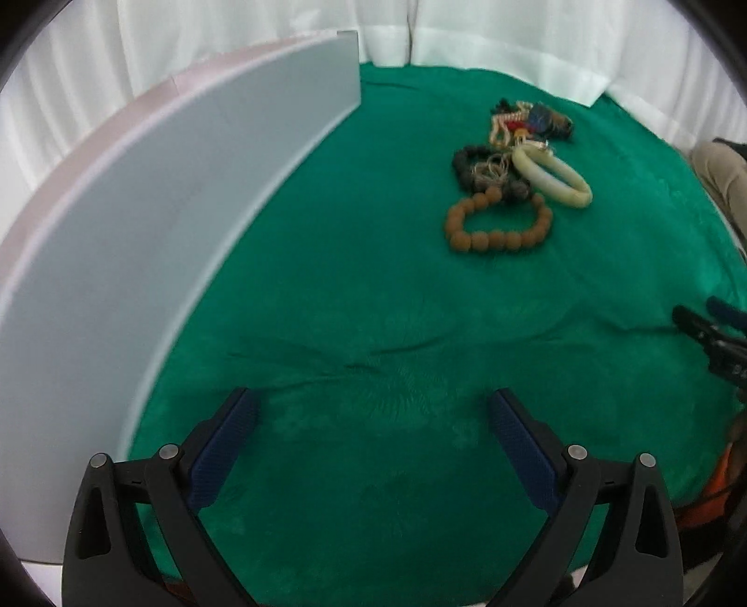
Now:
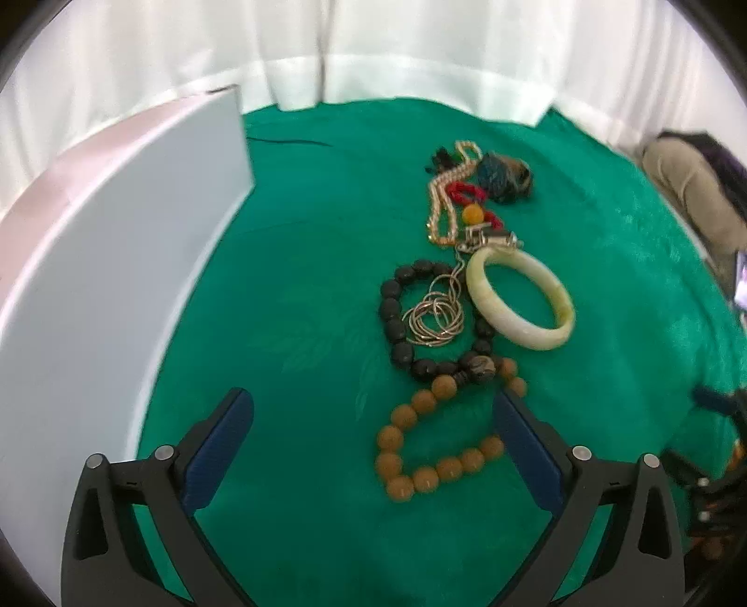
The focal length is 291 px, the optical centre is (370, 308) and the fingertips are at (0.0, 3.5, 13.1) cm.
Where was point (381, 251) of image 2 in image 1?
[455, 141]
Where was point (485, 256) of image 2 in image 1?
[526, 148]
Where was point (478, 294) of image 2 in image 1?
[518, 161]
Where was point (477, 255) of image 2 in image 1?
[519, 146]
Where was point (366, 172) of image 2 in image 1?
[446, 106]
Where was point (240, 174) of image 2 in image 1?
[350, 93]
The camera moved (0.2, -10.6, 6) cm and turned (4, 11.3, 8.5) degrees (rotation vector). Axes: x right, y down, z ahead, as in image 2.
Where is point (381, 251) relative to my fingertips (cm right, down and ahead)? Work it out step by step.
In image 1: (455, 141)
Lens distortion: too large to triangulate
Depth ≈ 18.2 cm
Right of the camera = (x − centre x) × depth / focal length = (381 − 370) × 18.2 / 291 = 0.7 cm
Down from the camera = (y − centre y) × depth / focal length = (251 − 308) × 18.2 / 291 = -3.6 cm
Offset = (right, down, depth) − fingertips = (0.7, -3.6, 18.2) − (0.0, 3.5, 13.1) = (0.7, -7.1, 5.1) cm
Between the fingers? no
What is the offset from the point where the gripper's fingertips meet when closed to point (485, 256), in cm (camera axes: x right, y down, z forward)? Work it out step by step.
In image 1: (526, 148)
Lens distortion: too large to triangulate
Depth ≈ 16.2 cm
Right of the camera ≈ 6.9 cm
Down from the camera ≈ -3.1 cm
Offset = (right, down, depth) − fingertips = (6.9, -3.1, 16.2) − (0.0, 3.5, 13.1) = (6.9, -6.6, 3.1) cm
Between the fingers? no
